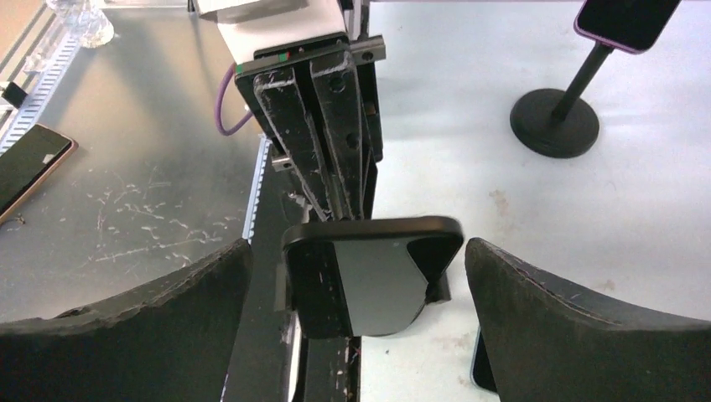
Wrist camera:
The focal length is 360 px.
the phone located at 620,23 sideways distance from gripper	24.0 centimeters to the right
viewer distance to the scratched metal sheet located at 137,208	44.3 centimeters
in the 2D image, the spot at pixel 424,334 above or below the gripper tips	below
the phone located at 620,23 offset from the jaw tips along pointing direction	25.1 centimeters
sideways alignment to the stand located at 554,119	26.2 centimeters to the right
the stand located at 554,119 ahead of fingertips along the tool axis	30.6 centimeters
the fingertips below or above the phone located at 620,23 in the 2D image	below
